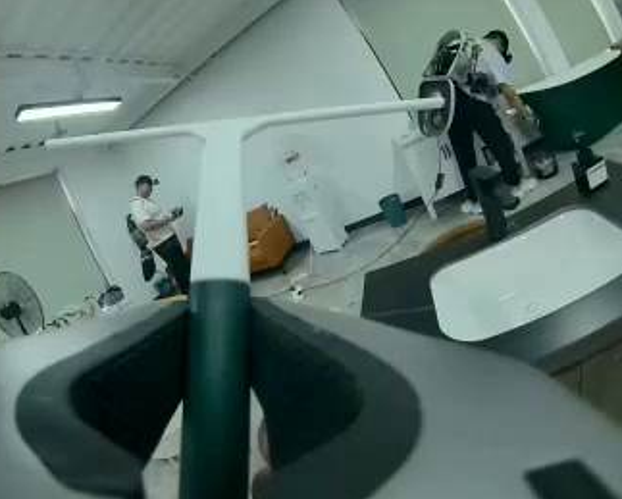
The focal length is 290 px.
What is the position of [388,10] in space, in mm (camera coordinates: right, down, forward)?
(944, -2267, 2359)

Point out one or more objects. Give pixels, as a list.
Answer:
- squeegee (222, 195)

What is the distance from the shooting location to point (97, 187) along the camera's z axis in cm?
342.2

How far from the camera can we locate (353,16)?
243.0cm

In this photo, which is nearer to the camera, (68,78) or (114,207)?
(68,78)

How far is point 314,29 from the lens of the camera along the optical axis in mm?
2520

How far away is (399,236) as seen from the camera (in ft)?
9.211

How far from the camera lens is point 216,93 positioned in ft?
9.839

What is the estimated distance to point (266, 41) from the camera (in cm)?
263.2

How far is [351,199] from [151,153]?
2835mm

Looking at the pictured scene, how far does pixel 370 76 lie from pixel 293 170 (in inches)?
49.81

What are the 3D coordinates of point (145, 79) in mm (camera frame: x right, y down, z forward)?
(-1665, -1716, 2308)

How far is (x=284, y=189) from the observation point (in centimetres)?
338.8

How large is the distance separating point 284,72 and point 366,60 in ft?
2.930

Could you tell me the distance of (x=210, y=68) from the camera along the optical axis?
2.859 meters

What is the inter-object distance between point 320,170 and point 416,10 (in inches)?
77.03

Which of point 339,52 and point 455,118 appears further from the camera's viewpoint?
point 339,52
